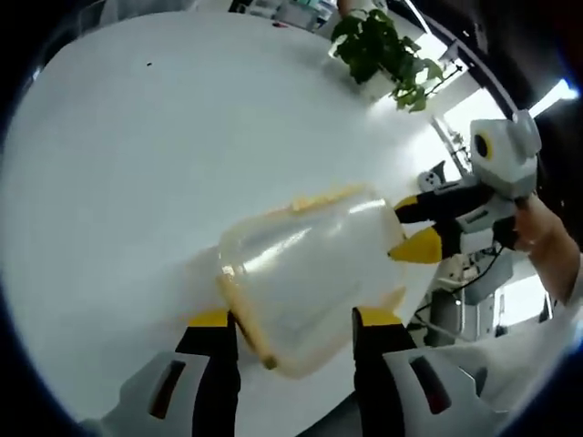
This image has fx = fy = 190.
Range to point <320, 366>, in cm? Close to 16.8 cm.
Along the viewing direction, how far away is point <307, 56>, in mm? 443 mm or so.
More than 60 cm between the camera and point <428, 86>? yes
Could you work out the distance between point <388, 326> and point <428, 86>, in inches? Approximately 84.0 in.
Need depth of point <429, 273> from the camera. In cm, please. Looks like 34.2 cm.
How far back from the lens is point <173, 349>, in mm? Roughly 112 mm.
